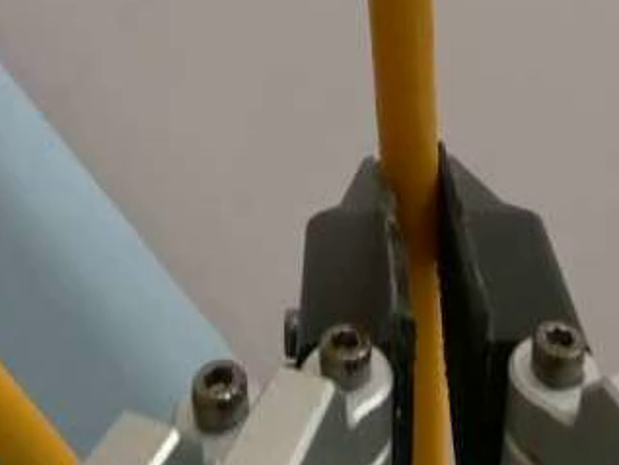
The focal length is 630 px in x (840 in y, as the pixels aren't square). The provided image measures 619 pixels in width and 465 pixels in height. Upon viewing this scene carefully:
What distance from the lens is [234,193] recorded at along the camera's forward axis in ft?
1.849

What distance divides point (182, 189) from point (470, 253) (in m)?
0.484

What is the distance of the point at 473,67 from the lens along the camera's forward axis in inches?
21.74

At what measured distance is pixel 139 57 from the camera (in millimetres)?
561

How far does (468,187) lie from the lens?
0.385ft

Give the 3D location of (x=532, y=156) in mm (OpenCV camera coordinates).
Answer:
(201, -52, 557)

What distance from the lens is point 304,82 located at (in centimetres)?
55.5

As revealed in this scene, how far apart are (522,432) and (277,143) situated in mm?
482

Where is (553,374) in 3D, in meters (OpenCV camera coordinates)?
(0.033, 0.014, 0.085)

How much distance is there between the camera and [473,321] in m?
0.096

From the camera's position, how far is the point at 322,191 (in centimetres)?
56.4

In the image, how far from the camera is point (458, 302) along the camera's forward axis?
0.348 feet

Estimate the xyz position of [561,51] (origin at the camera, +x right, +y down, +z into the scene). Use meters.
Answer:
(0.227, -0.123, 0.553)

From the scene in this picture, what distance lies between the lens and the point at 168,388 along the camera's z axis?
0.491 metres
